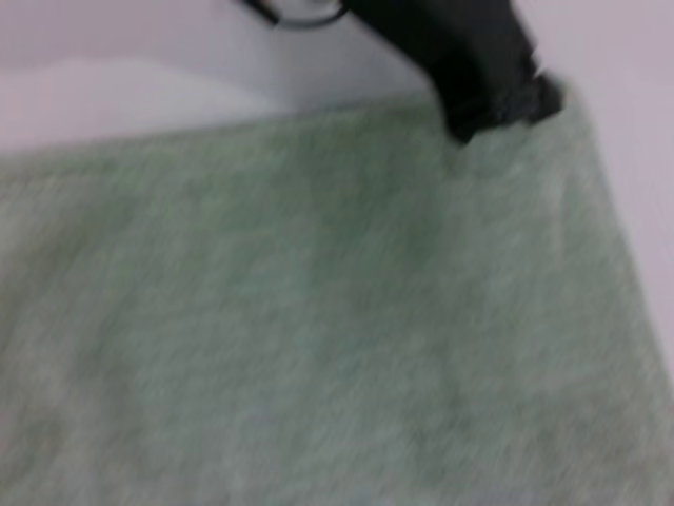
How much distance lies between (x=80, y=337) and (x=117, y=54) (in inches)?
5.51

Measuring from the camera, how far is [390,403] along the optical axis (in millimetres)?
292

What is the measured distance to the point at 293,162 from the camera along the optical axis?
31.1 centimetres

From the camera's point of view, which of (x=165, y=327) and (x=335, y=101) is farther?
(x=335, y=101)

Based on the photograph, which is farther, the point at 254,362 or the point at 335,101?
the point at 335,101

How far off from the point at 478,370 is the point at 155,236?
0.536ft

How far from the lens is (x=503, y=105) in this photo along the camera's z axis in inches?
10.89

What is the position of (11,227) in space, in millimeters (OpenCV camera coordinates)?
(-140, -12, 271)

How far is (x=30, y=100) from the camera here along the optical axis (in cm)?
29.9

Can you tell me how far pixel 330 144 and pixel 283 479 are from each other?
0.16m

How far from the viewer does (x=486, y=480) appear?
0.29 meters

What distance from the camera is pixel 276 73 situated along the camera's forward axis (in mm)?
331

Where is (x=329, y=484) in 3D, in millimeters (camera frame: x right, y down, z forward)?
(-7, 100, 278)

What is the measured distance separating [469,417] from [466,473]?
2.5 centimetres

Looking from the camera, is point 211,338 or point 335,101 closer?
point 211,338

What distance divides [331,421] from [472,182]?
5.52 inches

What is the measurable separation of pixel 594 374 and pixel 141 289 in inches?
8.68

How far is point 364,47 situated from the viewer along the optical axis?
0.35m

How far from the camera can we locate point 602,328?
0.33 metres

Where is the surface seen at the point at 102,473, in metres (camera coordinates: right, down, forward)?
(-0.097, 0.088, 0.260)

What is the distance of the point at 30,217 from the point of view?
0.27 metres
